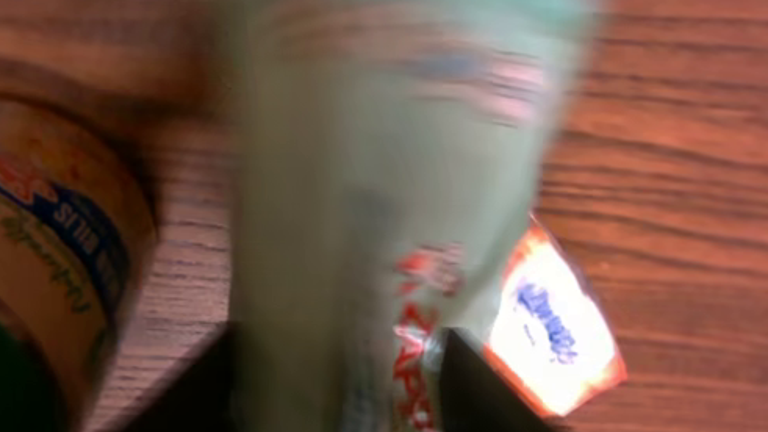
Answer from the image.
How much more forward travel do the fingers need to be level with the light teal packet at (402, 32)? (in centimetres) 4.8 centimetres
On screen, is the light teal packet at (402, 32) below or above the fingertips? above
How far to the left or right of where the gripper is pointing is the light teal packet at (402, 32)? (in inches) 0.6 inches right
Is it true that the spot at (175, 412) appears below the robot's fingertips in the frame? yes
